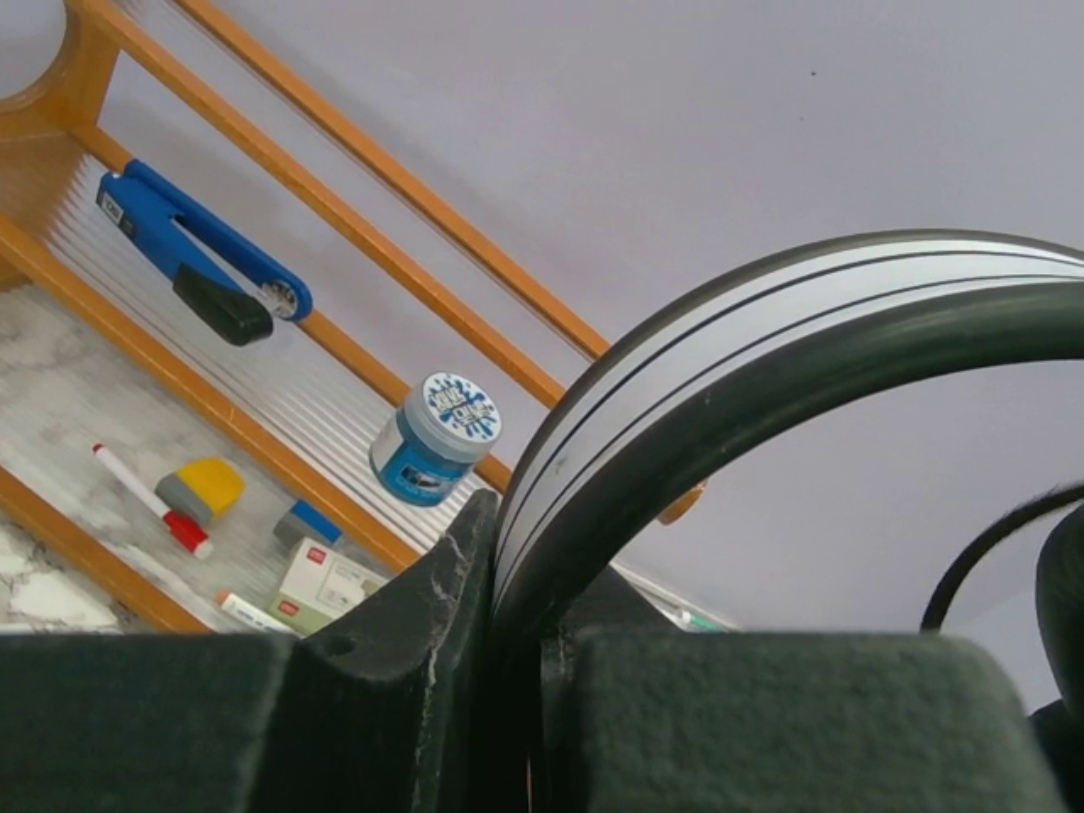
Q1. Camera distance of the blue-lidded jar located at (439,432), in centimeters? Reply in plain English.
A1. The z-distance from the camera to the blue-lidded jar located at (439,432) is 45.4 centimeters.

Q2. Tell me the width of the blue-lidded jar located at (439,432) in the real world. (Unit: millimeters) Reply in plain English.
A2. A grasp on the blue-lidded jar located at (439,432) requires a jaw opening of about 59 millimeters.

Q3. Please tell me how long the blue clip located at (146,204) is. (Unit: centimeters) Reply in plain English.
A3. The length of the blue clip located at (146,204) is about 14.1 centimeters.

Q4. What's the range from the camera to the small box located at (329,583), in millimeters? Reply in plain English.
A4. Measured from the camera, the small box located at (329,583) is 530 millimeters away.

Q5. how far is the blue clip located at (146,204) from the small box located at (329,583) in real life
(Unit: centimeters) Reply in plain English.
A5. The straight-line distance between the small box located at (329,583) and the blue clip located at (146,204) is 28.9 centimeters.

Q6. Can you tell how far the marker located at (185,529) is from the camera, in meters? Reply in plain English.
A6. Looking through the camera, the marker located at (185,529) is about 0.518 meters away.

